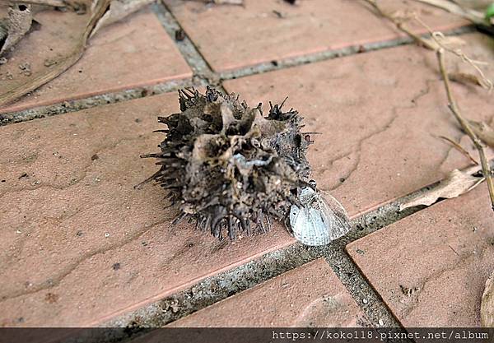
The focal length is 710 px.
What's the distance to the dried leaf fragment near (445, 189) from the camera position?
approx. 15.9 cm
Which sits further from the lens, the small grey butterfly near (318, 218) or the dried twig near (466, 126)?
the dried twig
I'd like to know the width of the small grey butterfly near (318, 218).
approx. 1.2 cm
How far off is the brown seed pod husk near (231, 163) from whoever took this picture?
approx. 12.8 cm
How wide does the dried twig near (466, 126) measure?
approx. 0.2 cm
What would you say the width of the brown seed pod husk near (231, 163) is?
approx. 2.8 cm
